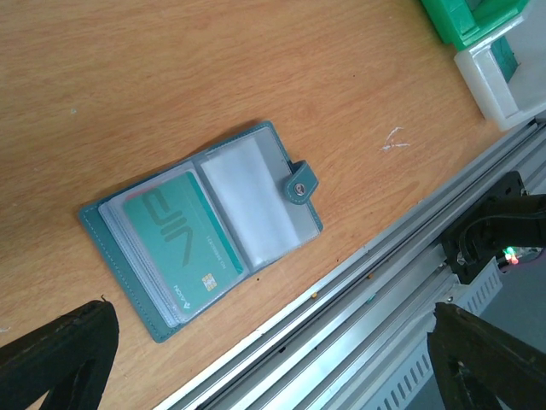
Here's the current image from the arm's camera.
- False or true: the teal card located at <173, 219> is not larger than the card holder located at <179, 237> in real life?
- True
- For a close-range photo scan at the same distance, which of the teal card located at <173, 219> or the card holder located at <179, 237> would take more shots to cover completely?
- The card holder
